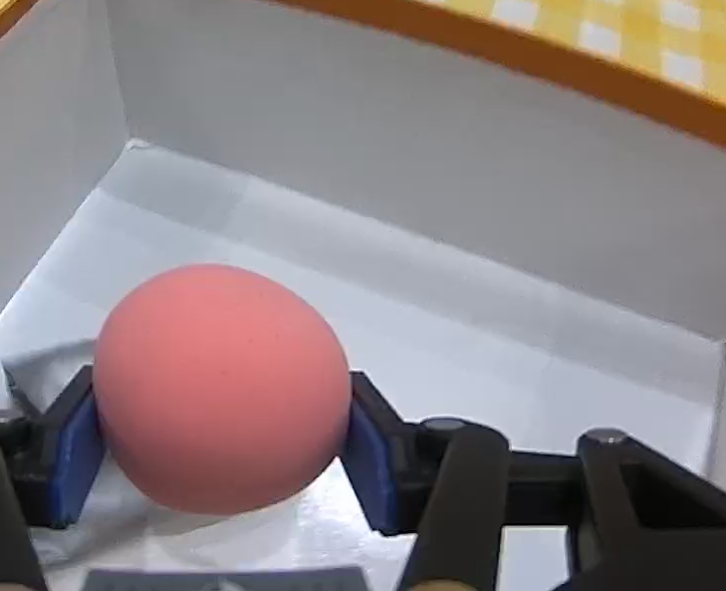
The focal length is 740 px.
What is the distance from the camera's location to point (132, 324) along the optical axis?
0.115 m

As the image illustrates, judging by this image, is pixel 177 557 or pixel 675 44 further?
pixel 675 44

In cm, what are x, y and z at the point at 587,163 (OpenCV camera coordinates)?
(7.9, -4.3, 24.8)

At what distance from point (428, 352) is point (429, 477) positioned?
18.3cm

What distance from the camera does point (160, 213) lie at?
30.4 cm

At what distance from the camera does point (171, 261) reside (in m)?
0.292

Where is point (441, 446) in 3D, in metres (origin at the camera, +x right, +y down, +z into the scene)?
(0.011, 0.021, 0.104)

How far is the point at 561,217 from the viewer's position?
0.892ft

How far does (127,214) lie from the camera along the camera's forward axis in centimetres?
30.2

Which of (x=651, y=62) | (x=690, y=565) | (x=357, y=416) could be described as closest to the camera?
(x=690, y=565)

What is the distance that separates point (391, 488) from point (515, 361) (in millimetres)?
192

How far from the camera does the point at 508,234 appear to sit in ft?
0.953

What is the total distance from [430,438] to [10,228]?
21.1cm

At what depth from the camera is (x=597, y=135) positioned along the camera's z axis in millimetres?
238

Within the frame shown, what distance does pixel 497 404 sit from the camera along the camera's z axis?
27.5 centimetres

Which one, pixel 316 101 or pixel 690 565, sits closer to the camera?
pixel 690 565

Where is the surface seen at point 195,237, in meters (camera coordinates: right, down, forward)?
(-0.069, -0.024, 0.301)

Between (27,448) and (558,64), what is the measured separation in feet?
0.631

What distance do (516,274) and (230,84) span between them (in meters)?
0.139

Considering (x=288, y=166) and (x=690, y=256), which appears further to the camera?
(x=288, y=166)

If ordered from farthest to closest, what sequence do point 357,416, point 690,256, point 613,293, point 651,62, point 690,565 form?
point 651,62 → point 613,293 → point 690,256 → point 357,416 → point 690,565

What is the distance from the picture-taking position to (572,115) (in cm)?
23.5

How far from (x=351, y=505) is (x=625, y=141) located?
151mm
